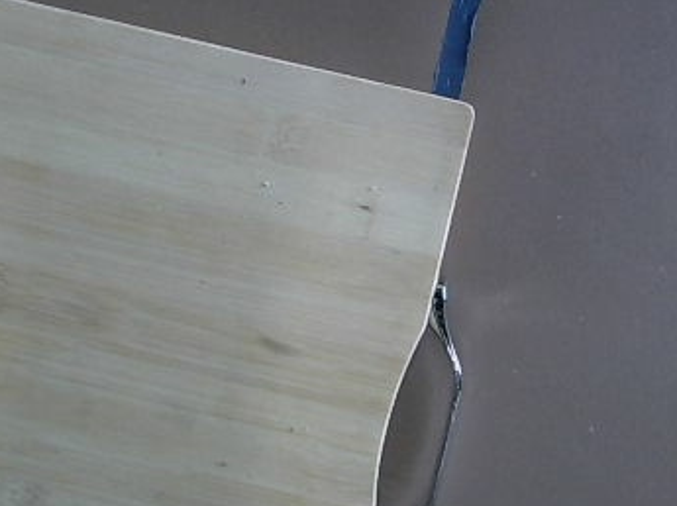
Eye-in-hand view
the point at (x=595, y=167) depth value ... 13 inches
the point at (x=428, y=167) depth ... 13 inches
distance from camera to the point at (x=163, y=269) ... 13 inches
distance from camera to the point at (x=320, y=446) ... 13 inches
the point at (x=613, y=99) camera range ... 13 inches
